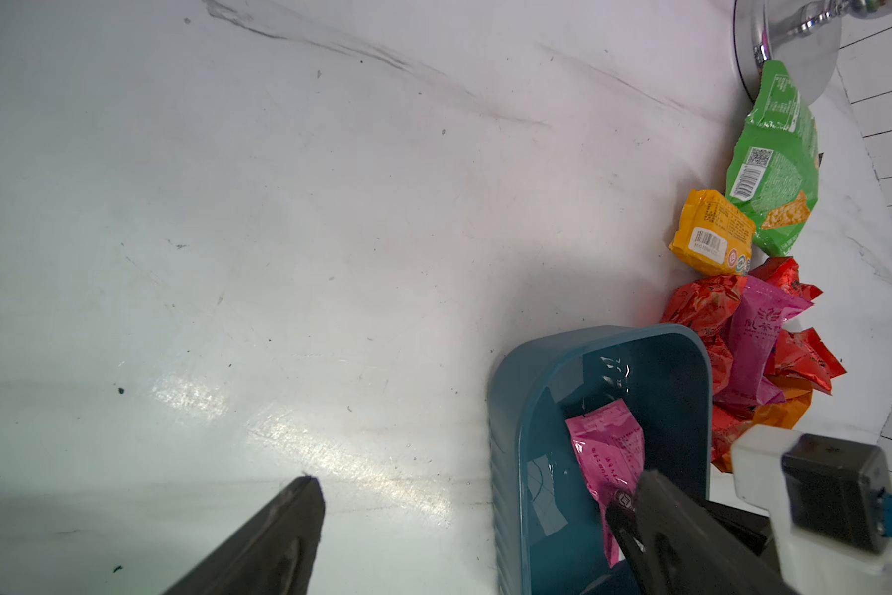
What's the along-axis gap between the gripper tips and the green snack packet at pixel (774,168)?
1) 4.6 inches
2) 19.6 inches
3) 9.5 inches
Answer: 3
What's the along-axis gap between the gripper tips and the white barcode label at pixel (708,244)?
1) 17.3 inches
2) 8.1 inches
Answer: 2
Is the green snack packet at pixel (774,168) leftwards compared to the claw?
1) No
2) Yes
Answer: 1
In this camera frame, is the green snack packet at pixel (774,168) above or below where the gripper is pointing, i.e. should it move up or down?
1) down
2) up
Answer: 2
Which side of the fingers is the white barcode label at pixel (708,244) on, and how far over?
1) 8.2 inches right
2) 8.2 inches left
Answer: 1
